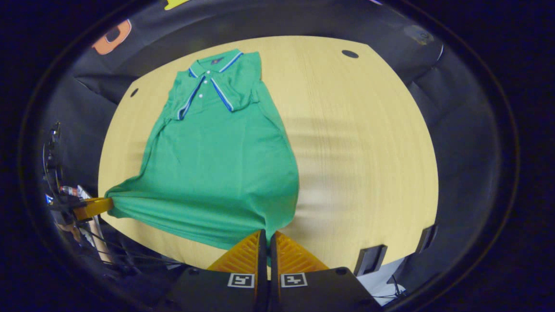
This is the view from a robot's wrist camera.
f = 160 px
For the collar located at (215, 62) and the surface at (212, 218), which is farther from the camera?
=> It would be the collar located at (215, 62).
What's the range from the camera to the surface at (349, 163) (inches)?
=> I'd say 9.7 inches.
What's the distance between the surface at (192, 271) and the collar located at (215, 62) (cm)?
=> ~52.6 centimetres
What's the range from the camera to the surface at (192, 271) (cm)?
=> That's 5.5 centimetres.
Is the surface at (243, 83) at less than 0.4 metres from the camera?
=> Yep
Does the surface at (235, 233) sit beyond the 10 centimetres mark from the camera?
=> Yep
